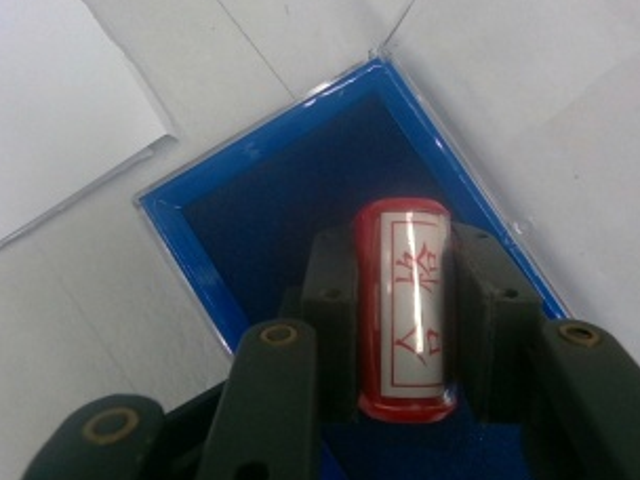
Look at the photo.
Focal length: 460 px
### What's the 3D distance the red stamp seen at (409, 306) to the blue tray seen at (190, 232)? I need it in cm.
Roughly 6.9cm

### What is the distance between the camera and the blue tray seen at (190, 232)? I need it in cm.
Roughly 13.0cm

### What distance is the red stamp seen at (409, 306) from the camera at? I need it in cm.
Roughly 8.7cm

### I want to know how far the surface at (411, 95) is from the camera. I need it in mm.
Roughly 132mm

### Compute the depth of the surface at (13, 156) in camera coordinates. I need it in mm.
Roughly 148mm

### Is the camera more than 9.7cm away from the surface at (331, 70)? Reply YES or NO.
YES

